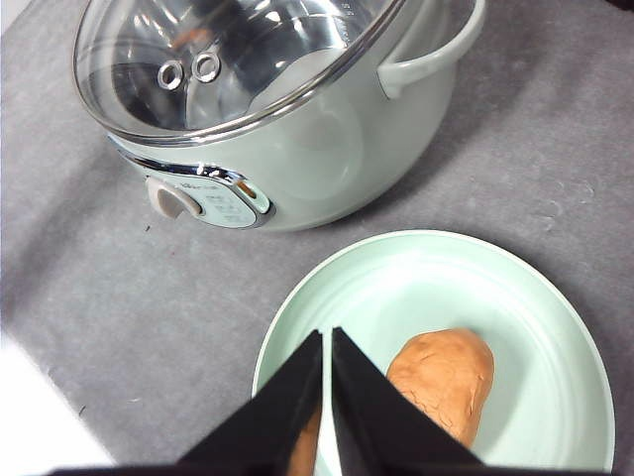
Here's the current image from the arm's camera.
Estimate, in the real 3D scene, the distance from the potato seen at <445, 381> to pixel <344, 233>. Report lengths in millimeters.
Approximately 146 millimeters
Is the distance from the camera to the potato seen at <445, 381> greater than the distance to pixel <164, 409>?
No
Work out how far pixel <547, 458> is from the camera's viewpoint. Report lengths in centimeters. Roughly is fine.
Approximately 24 centimeters
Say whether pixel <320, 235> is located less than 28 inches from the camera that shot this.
Yes
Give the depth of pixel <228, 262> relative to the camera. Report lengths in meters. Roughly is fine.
Approximately 0.37 meters
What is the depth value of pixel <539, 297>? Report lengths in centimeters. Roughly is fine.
Approximately 26 centimeters
